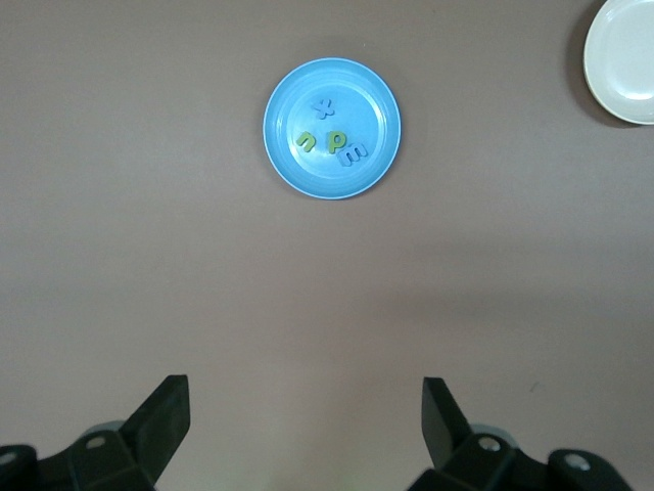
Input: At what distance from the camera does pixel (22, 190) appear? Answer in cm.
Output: 61.8 cm
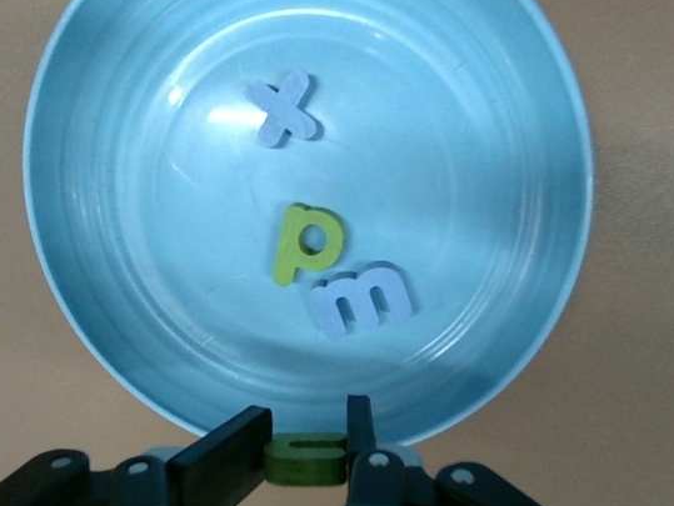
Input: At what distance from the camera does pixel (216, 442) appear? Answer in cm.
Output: 12.3 cm
